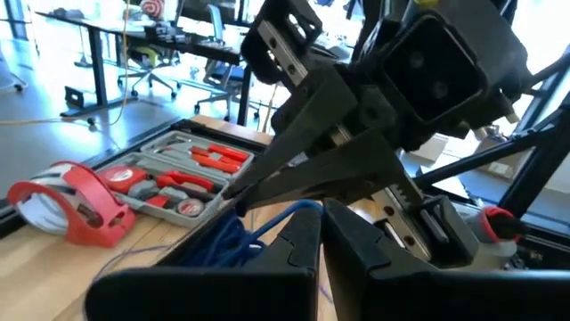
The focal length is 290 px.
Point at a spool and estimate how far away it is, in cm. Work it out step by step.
Position in the image: (64, 201)
Edges: (38, 175), (109, 246)
Size in pixels = √((109 - 38)² + (246 - 175)²) = 100 px
True size ≈ 12.2 cm
Depth = focal length × true size / size in pixels = 290 × 12.2 / 100 = 35.4 cm
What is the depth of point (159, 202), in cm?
45.0
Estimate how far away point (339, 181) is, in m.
0.153
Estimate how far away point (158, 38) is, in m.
1.970
